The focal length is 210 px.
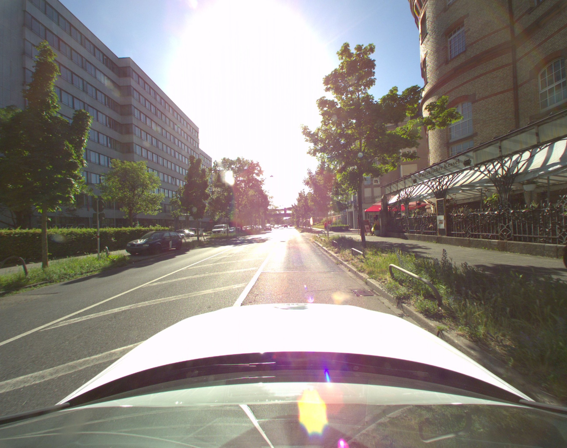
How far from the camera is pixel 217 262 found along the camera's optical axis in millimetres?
8941

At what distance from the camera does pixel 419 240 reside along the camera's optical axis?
1102 cm

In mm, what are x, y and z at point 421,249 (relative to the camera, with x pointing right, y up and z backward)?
(5209, -1029, -8248)

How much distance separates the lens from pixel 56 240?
11.8 m

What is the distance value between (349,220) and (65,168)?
3900cm

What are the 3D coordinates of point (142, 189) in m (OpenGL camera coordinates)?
(-18.08, 4.09, -26.45)

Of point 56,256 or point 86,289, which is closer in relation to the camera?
point 86,289

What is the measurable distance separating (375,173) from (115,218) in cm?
4765

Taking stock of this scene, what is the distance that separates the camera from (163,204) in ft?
170

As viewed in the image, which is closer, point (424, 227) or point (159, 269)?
point (159, 269)

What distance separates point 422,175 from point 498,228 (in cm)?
459

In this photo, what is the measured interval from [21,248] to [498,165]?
849 inches

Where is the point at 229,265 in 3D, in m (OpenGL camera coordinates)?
(-2.22, -1.63, -8.14)

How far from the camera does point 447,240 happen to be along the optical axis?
9384mm

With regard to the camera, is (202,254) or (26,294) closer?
(26,294)

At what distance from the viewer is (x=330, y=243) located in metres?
12.8

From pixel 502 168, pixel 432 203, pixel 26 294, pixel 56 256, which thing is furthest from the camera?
pixel 56 256

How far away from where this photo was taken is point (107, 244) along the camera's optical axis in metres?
15.2

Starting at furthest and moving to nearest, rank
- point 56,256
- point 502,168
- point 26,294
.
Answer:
point 56,256, point 502,168, point 26,294

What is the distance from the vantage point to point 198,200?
19.5 m

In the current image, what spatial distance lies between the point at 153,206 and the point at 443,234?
34.0 metres

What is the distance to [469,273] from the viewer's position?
4188 mm

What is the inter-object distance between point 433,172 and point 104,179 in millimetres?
31572
